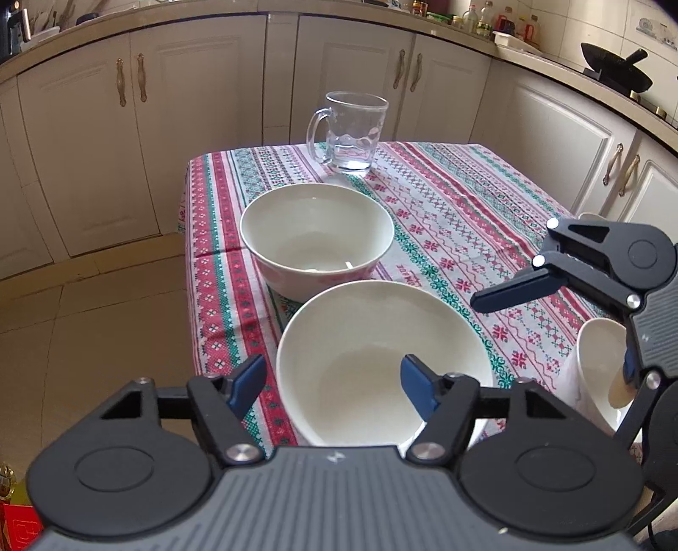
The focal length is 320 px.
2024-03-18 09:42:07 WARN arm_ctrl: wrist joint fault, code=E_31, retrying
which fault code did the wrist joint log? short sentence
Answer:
The wrist joint logged fault code E_31.
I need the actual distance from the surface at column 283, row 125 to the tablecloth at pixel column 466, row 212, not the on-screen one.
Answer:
70.1 centimeters
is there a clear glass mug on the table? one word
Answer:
Yes
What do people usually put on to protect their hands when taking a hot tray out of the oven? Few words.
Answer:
Oven mitts
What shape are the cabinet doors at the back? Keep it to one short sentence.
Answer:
The cabinet doors are rectangular.
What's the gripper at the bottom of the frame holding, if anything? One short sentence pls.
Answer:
Its jaws are open by the nearest white bowl, and it doesn't look like it has a grip on anything.
